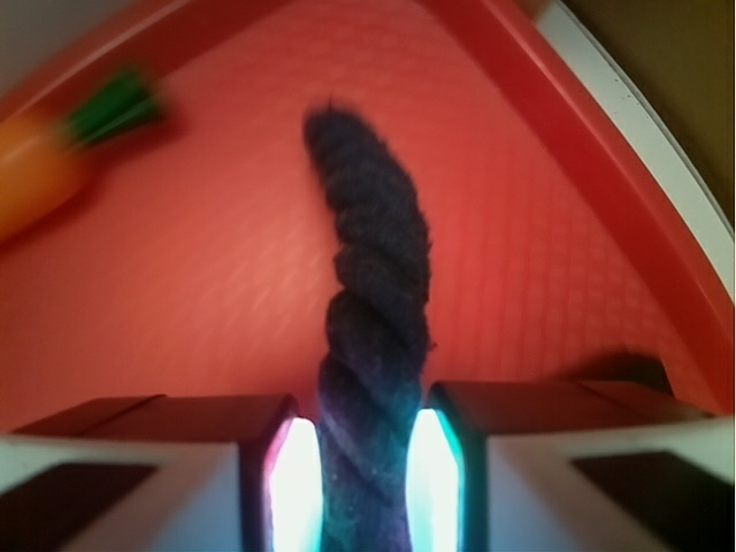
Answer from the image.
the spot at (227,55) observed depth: 12.1 cm
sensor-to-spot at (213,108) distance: 11.9 cm
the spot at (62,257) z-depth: 11.0 cm
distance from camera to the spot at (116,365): 11.0 cm
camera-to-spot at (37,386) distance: 10.7 cm
